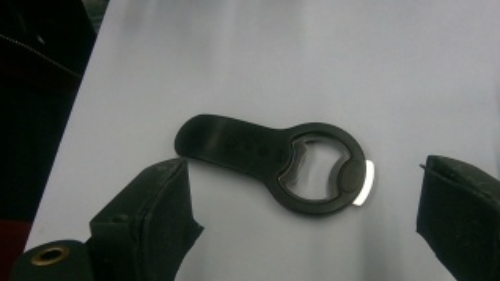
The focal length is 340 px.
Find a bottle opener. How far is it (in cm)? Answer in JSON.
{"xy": [279, 162], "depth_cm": 15.7}
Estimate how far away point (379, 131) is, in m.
0.165
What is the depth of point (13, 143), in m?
0.247
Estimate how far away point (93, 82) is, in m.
0.211
